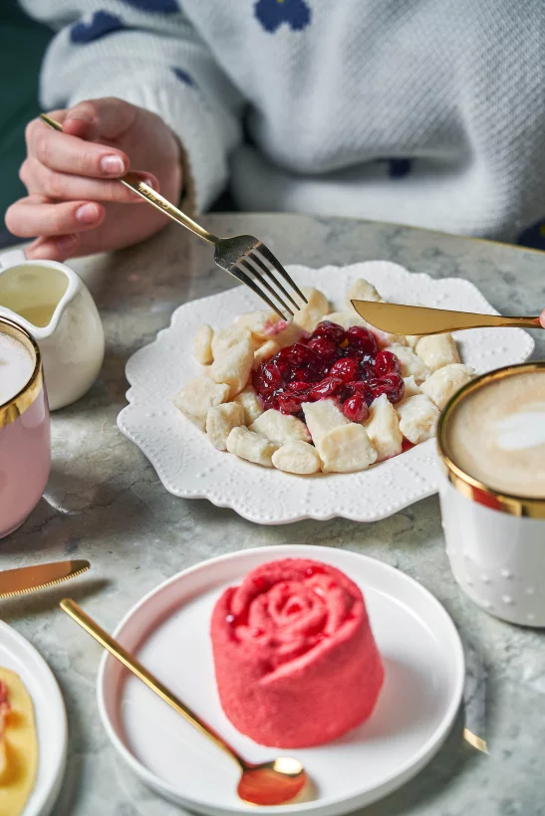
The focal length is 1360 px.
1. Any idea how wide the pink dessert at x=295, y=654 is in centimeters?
8.1 cm
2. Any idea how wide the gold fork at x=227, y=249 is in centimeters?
2.1 cm
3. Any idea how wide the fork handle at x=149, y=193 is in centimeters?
0.9 cm
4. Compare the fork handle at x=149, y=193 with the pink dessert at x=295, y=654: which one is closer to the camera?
the pink dessert
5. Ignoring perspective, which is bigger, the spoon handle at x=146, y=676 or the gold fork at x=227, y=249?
the gold fork
